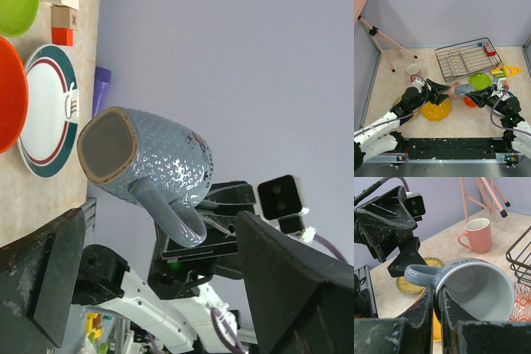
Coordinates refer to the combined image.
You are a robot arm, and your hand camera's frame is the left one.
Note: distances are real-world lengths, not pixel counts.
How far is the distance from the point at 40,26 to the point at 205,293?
460 millimetres

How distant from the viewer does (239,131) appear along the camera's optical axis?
751mm

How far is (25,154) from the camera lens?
1.422ft

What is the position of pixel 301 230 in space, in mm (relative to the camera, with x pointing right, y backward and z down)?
(125, -328, 54)

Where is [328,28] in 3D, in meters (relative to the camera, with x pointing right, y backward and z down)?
(0.321, -0.691, -0.316)

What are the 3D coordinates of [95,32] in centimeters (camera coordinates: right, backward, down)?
(-17.6, -67.2, -31.0)

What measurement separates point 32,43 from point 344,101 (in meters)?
0.634

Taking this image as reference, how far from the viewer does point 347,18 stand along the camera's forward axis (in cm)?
68.4

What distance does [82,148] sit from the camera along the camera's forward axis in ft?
0.613

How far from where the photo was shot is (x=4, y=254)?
0.088 m

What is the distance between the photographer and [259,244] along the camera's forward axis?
0.378 feet

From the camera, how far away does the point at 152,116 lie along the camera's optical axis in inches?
7.80

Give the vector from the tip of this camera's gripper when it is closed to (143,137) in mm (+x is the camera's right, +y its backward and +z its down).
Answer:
(-10, -29, -41)

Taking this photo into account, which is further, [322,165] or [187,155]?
[322,165]

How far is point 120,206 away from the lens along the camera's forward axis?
81.8 cm

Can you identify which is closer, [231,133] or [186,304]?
[186,304]

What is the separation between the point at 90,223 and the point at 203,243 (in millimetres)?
556

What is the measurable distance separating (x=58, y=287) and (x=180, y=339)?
502mm

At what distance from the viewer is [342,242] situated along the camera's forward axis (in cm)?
77.6

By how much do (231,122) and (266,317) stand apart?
671 millimetres

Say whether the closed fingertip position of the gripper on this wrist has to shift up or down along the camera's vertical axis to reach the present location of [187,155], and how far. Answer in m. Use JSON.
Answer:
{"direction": "up", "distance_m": 0.033}

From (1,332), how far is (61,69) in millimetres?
505

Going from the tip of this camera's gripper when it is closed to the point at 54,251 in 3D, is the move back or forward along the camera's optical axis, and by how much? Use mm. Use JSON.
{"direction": "back", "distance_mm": 45}

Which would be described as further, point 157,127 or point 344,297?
point 157,127

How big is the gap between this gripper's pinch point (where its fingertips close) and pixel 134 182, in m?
0.040

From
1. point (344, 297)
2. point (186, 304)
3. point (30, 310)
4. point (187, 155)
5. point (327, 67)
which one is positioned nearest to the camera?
point (344, 297)

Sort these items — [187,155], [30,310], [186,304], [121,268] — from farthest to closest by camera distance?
[121,268], [186,304], [187,155], [30,310]
